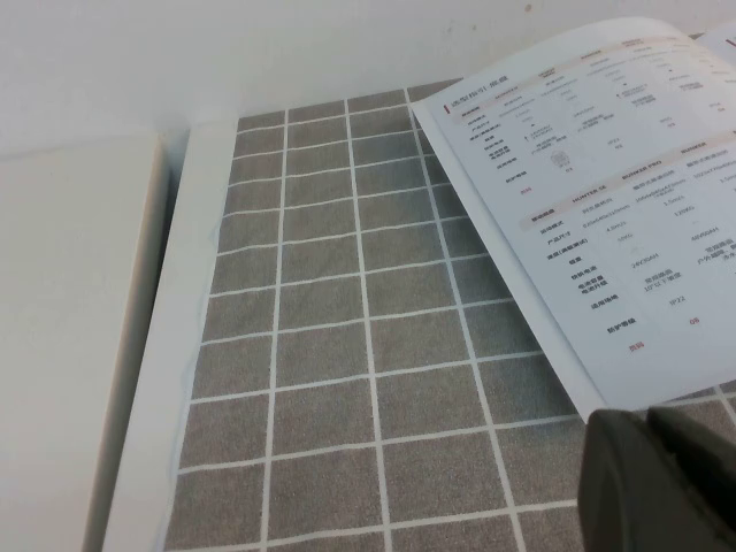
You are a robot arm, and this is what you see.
Query: I'm trying to figure out how much farther back point (349, 37) is than point (684, 211). Any idea (cm)?
Result: 21.0
Query: Is the camera more than 20 centimeters away from the book at (598, 231)? True or false?
Result: True
Query: Need to know if point (48, 409) is further from the camera than point (245, 90). True or false?
Result: False
Query: Who's closer to the camera, point (730, 154) or point (44, 179)?
Result: point (730, 154)
Query: Say the depth of point (345, 117). [cm]
Result: 57.7
Query: I'm wondering how far the book at (598, 231) is from point (48, 409). [cm]
Result: 30.8
